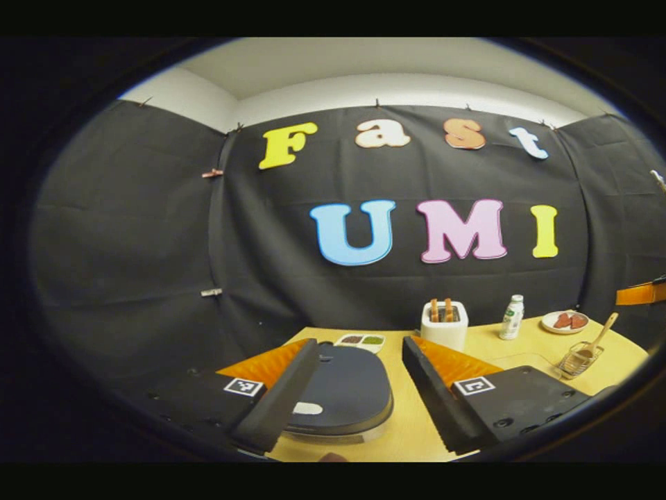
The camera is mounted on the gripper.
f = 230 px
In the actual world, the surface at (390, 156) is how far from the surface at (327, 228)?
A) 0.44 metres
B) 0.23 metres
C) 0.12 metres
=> A
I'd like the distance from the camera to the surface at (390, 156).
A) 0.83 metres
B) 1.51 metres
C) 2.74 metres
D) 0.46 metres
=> A
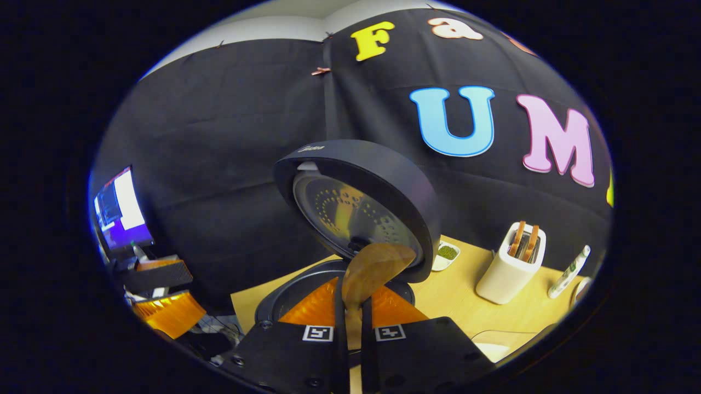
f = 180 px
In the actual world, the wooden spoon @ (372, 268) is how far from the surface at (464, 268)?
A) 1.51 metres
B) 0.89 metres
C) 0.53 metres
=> C
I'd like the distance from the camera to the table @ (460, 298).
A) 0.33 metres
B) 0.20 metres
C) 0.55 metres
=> A
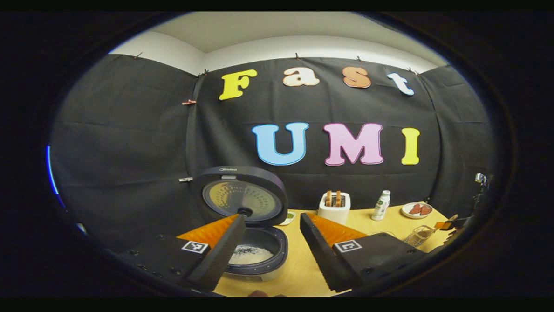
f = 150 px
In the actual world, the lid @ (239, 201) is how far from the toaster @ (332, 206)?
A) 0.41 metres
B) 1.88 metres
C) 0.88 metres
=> A
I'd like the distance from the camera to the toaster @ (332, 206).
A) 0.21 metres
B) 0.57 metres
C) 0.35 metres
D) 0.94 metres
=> B
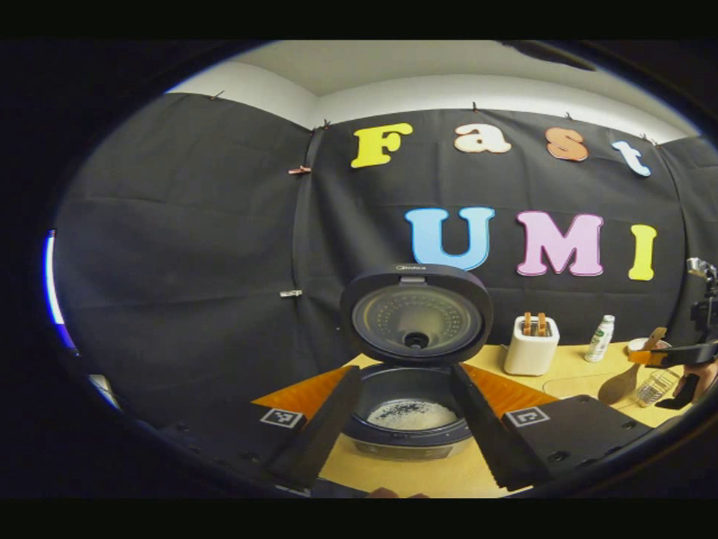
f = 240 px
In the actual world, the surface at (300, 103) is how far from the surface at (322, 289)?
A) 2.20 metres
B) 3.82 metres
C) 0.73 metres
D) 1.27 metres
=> D
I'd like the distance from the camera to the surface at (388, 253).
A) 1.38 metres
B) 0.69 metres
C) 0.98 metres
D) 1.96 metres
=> C
